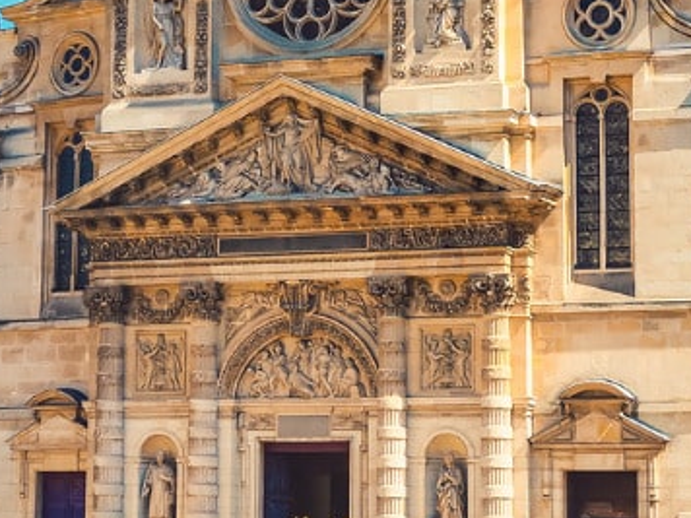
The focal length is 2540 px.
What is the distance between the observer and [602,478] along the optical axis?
3887cm

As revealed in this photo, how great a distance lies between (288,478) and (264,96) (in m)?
6.06

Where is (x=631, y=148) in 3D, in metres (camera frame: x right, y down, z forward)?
(4.38, -1.70, 39.26)

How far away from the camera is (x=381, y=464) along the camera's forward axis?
3885cm

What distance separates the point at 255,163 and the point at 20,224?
5105 millimetres

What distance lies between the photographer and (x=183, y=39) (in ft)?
135

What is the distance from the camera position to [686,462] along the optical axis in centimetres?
3805

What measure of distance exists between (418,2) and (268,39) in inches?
103

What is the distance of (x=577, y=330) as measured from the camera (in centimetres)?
3904

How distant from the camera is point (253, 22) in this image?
4099cm

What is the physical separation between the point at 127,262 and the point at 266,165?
110 inches

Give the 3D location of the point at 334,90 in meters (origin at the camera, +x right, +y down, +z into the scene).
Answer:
(-0.18, -2.67, 40.20)

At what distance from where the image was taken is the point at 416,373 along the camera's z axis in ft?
128

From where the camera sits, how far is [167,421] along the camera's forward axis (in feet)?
132

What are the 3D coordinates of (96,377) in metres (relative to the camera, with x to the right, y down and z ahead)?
(-4.03, 1.91, 40.91)

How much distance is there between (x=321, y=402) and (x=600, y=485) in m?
4.48

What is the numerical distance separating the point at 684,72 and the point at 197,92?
7.79 m

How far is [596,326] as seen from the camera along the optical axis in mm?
38955
